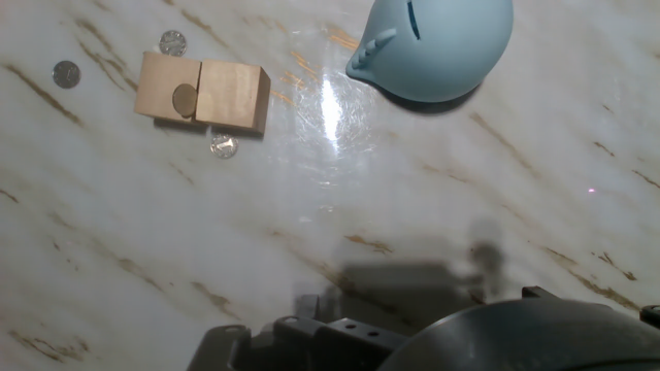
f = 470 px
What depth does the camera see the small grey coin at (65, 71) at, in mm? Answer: 425 mm.
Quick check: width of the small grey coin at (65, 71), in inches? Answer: 1.0 in.
